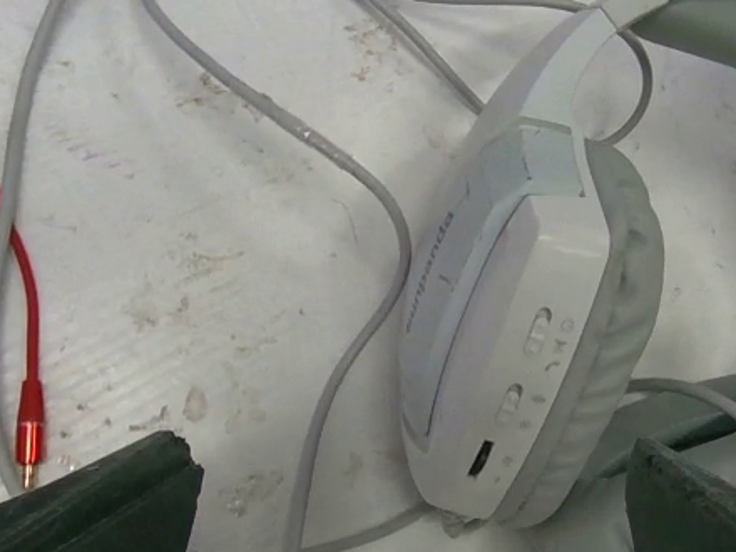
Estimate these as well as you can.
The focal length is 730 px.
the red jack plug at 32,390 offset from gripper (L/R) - 110mm to the left
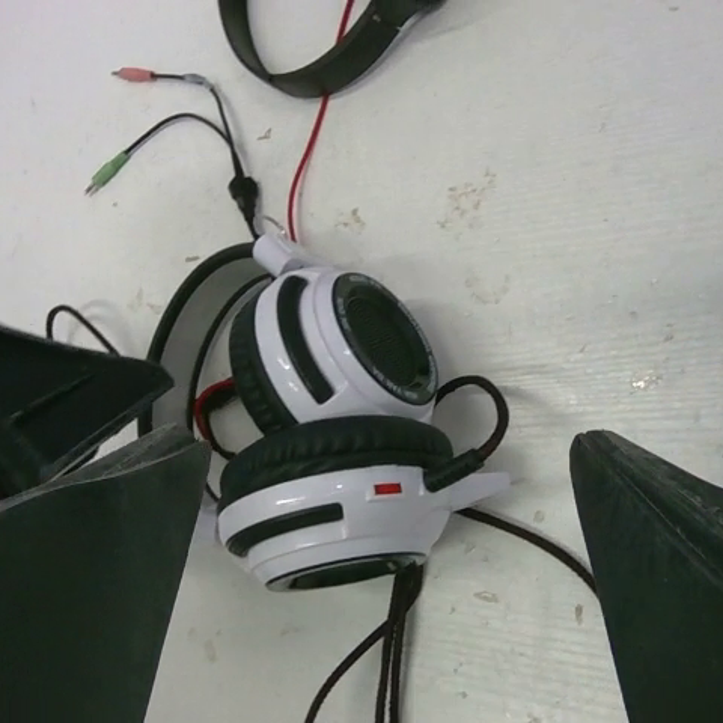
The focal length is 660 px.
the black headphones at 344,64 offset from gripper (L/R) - 27mm to the left
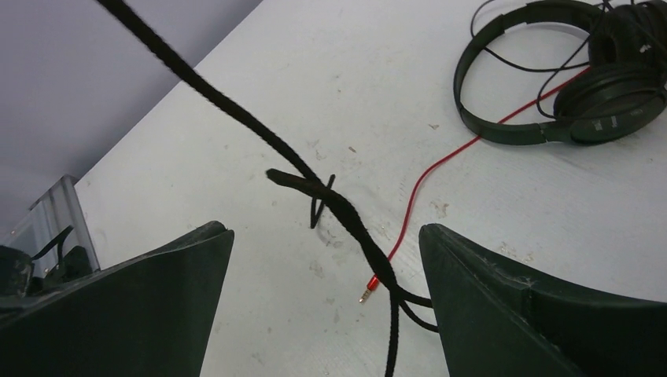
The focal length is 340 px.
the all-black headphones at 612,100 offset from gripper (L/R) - 207mm to the right
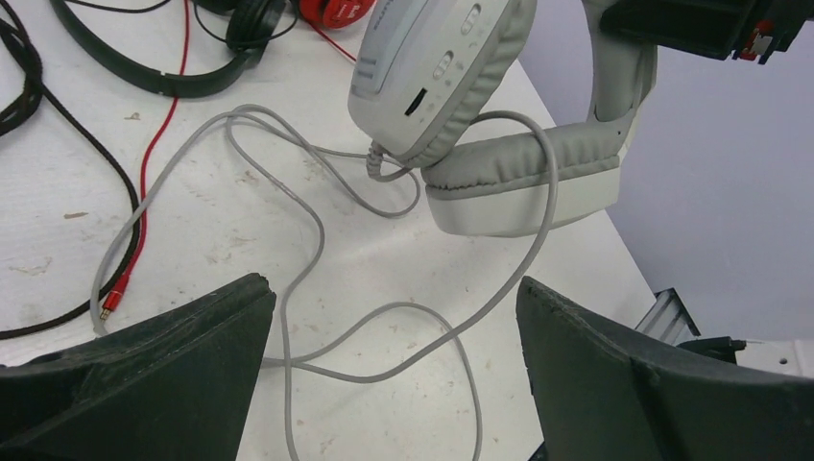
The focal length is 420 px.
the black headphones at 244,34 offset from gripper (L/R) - 139mm to the left
